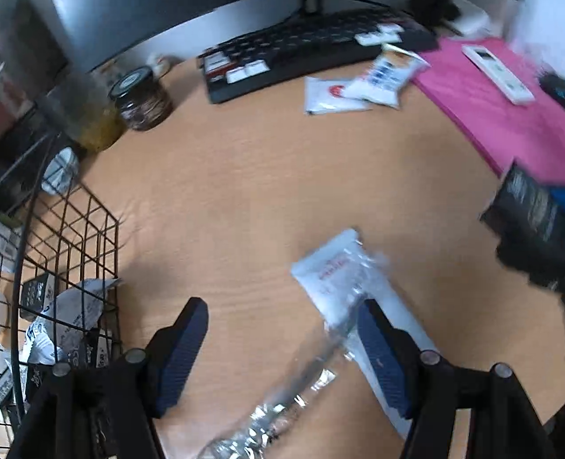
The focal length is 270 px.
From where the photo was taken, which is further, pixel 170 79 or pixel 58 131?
pixel 170 79

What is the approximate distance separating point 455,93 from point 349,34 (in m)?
0.145

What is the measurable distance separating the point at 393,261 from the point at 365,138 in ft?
0.376

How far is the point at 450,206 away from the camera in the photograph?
18.3cm

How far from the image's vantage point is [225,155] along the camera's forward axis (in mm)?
245

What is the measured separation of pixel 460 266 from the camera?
16.2 cm

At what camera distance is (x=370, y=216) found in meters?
0.192

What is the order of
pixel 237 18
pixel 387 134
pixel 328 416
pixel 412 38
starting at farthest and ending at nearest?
pixel 237 18 → pixel 412 38 → pixel 387 134 → pixel 328 416

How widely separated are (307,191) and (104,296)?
183 mm

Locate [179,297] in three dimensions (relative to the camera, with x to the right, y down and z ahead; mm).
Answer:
(-79, 52, 193)

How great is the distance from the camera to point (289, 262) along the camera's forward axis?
189 millimetres

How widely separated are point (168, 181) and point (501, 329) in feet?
1.020

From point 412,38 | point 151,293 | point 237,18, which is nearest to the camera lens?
point 151,293

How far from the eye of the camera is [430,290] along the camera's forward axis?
0.161 meters

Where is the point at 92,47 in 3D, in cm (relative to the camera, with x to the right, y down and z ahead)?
(-17.2, -16.6, 15.9)

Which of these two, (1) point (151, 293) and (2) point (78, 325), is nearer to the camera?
(2) point (78, 325)

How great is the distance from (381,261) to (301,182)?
8.9 centimetres

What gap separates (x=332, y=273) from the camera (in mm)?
172

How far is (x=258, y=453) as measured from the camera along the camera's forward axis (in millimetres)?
134

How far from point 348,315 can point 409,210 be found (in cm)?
9.0

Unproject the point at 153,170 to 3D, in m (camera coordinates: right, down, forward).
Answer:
(-0.135, -0.062, 0.259)

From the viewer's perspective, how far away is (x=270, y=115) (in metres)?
0.258

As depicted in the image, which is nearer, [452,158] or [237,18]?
[452,158]
